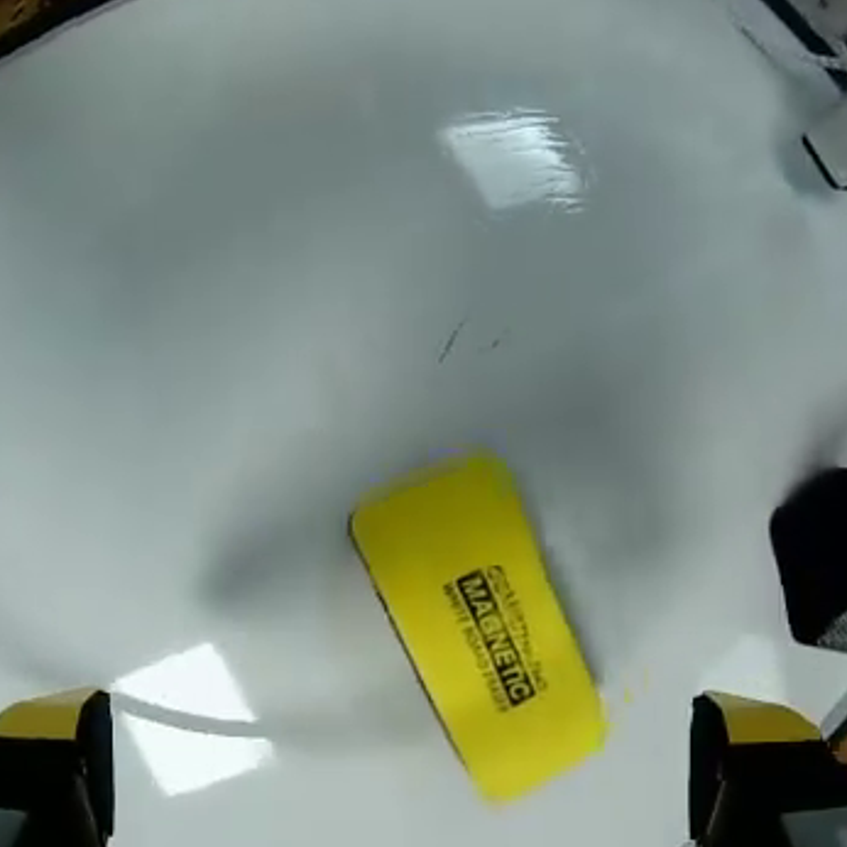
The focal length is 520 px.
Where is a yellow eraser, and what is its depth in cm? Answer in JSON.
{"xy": [446, 542], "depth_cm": 14.8}
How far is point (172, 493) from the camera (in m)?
0.165
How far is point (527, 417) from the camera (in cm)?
18.1
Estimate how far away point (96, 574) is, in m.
0.159
